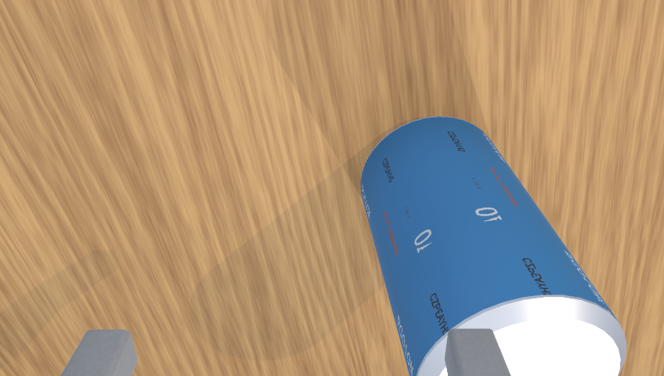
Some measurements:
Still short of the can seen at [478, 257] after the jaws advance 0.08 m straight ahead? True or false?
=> False
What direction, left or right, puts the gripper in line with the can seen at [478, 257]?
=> Right
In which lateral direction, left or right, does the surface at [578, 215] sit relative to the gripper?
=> Right
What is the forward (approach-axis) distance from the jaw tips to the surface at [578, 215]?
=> 16.6 cm
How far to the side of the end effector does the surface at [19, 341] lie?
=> Left: 15.8 cm
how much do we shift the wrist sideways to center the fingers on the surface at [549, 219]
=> Right: 12.0 cm
